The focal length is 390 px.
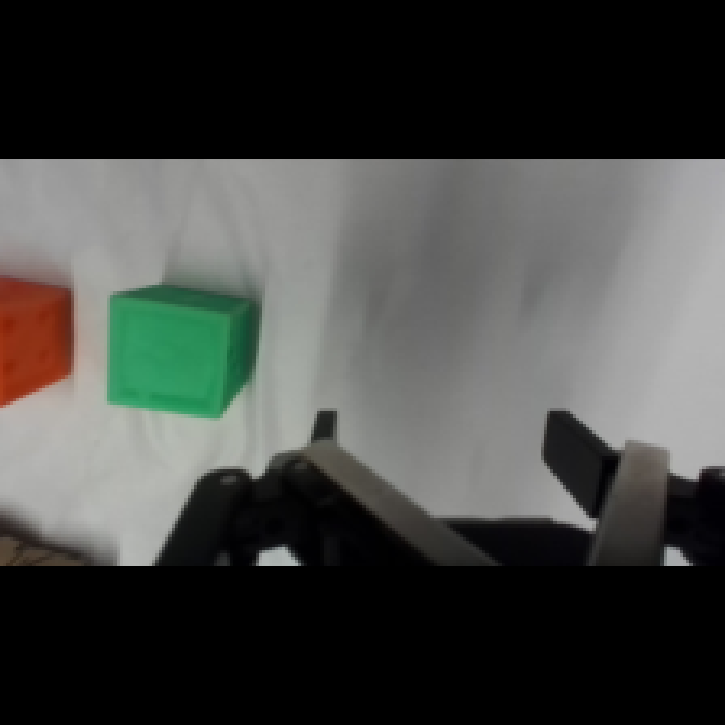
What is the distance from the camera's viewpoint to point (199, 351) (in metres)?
0.18

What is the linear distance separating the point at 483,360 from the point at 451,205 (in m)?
0.09

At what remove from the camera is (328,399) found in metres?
0.24

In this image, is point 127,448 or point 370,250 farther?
point 127,448

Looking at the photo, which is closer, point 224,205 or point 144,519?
point 224,205

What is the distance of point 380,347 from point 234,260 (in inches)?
3.85

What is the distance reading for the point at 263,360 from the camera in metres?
0.24

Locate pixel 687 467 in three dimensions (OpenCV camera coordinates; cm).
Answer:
(22.0, 6.8, 26.6)

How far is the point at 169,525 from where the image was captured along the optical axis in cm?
26.1

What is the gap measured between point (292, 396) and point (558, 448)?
6.04 inches

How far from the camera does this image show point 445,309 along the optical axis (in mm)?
233

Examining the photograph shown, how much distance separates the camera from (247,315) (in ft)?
0.69

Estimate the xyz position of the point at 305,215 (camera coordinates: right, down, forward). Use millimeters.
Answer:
(-32, -85, 218)

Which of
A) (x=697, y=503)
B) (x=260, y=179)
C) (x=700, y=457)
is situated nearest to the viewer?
(x=697, y=503)

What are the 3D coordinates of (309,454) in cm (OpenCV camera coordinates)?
(-1.5, 2.4, 10.6)

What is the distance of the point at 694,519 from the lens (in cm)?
10.3

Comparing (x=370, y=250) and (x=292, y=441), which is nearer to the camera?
(x=370, y=250)

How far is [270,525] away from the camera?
102mm

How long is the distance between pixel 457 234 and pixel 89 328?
0.722 feet

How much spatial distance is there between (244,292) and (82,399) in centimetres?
12.0

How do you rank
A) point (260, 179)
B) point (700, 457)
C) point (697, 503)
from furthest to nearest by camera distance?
point (700, 457) → point (260, 179) → point (697, 503)

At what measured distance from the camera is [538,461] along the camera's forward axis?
261mm

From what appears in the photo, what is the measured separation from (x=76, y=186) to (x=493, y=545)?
259 mm
